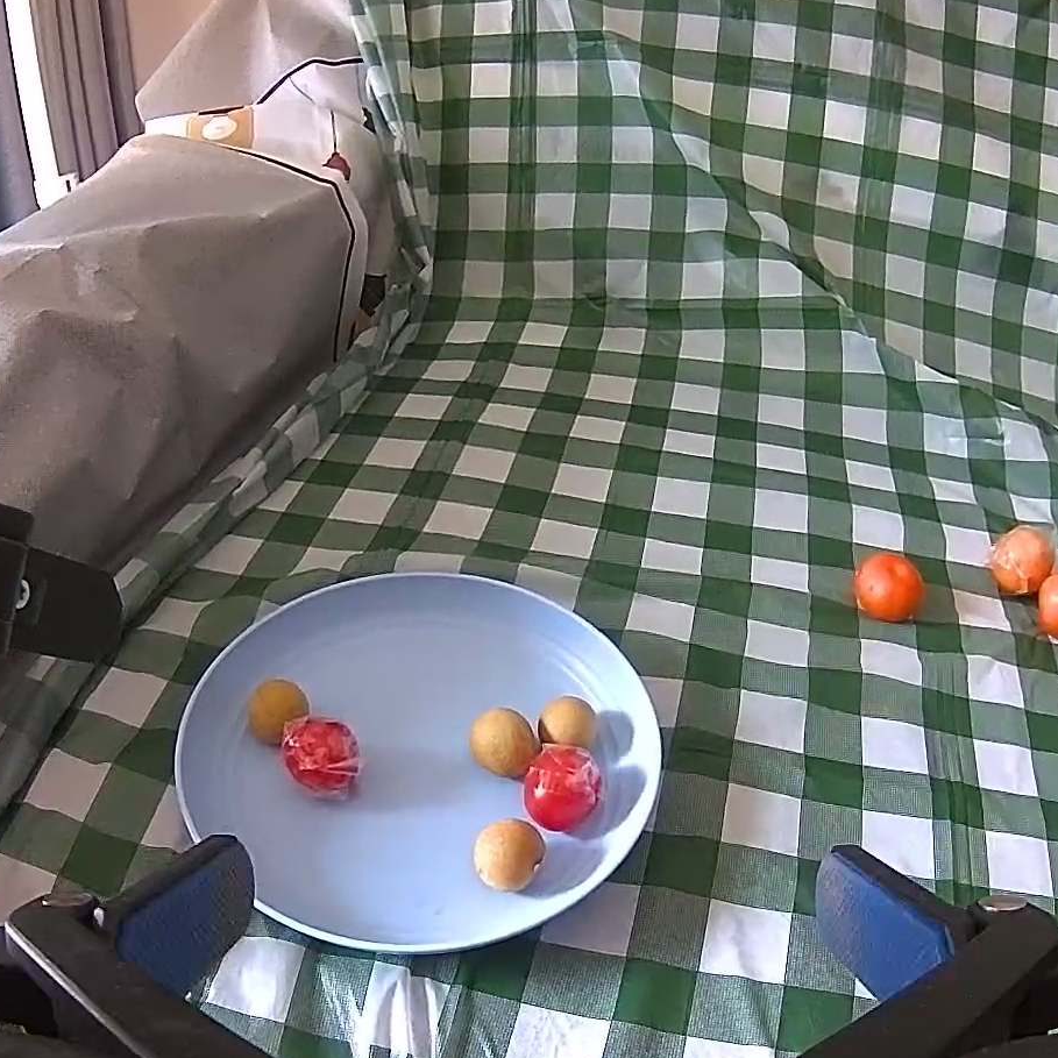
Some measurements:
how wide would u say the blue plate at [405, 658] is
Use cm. Around 19.3 centimeters, I'd say.
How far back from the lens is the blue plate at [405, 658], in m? Looks like 0.392 meters.
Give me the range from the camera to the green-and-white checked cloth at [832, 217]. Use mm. The green-and-white checked cloth at [832, 217] sits about 582 millimeters away.
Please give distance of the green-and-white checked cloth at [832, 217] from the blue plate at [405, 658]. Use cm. 47.8 centimeters
